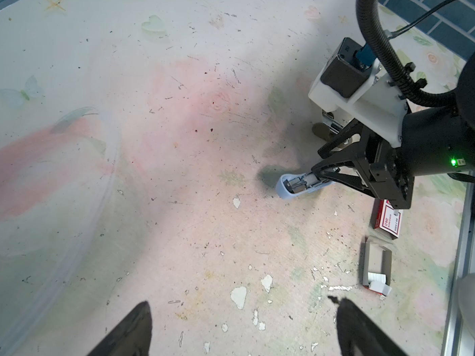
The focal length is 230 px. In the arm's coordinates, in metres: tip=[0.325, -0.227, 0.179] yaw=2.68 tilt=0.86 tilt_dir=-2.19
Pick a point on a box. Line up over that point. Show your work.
Box: pixel (389, 217)
Going straight down, the gripper lands at: (211, 289)
Error right in the picture ≈ 0.238 m
Error up in the picture ≈ 0.081 m
Picture right, in the arm's axes = (cos(yaw), sin(yaw)) = (cos(2.68), sin(2.68)) = (-0.895, 0.445)
Picture up, in the arm's axes = (-sin(yaw), cos(yaw)) = (-0.445, -0.895)
Move = error right * picture right + error up * picture up = 0.238 * (-0.895, 0.445) + 0.081 * (-0.445, -0.895) = (-0.249, 0.033) m
Goal = tip + move = (0.325, -0.227) + (-0.249, 0.033) = (0.076, -0.194) m
Length of the move = sqrt((-0.249)^2 + 0.033^2) = 0.251 m
Lined up to begin with (within 0.02 m)? 0.251 >= 0.02, so no
